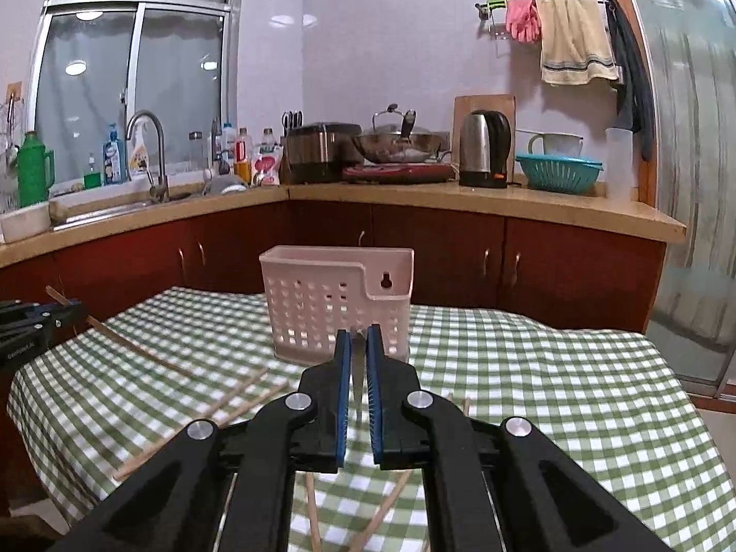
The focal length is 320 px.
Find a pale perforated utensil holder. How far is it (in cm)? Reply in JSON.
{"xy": [319, 289], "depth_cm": 37.0}
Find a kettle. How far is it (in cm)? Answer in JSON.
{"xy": [486, 130], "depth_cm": 79.5}
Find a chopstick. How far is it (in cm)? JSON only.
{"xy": [241, 388], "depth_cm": 35.4}
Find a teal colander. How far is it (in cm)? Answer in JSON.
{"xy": [549, 172], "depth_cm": 77.4}
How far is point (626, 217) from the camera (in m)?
0.440
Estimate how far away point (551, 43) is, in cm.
76.3
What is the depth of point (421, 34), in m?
1.150
